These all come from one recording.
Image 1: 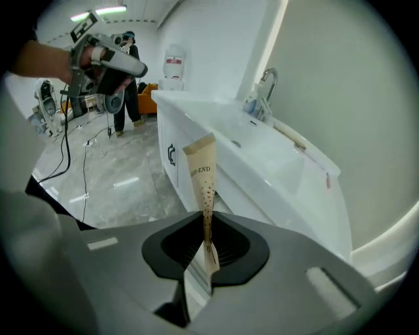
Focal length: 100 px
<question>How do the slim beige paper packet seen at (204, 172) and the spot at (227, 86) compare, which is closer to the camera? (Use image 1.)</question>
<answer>The slim beige paper packet seen at (204, 172).</answer>
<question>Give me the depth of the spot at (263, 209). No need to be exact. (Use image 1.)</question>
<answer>Around 159mm.</answer>
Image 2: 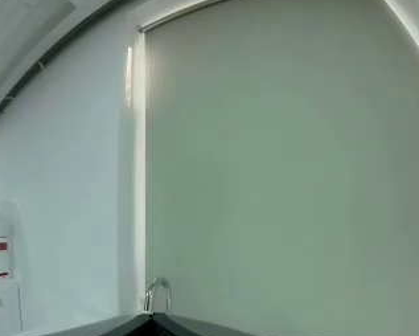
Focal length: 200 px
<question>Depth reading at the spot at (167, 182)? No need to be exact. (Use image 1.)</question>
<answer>Around 927mm.</answer>
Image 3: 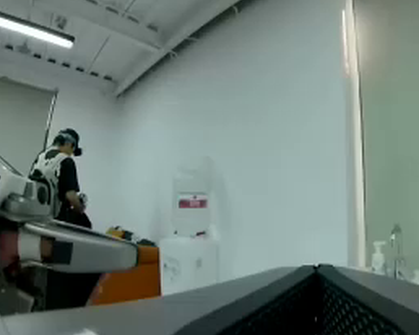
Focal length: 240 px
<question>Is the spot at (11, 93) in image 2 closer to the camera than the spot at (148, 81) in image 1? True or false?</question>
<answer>True.</answer>
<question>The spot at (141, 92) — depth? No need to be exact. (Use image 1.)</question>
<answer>Around 1496mm.</answer>
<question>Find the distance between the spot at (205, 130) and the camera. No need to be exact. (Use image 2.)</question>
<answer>Around 921mm.</answer>
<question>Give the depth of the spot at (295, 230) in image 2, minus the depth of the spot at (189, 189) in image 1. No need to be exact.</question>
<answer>218mm.</answer>
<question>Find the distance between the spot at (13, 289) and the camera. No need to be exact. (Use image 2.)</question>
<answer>Around 744mm.</answer>
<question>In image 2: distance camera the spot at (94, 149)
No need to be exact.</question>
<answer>Around 871mm.</answer>
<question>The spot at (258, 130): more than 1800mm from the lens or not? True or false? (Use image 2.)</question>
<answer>False.</answer>
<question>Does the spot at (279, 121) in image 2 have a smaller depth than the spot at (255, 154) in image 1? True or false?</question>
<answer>False.</answer>
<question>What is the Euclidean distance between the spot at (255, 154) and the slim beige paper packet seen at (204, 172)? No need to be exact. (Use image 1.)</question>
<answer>Around 425mm.</answer>
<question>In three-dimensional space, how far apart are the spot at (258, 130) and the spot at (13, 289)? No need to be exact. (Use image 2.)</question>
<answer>Around 1737mm.</answer>
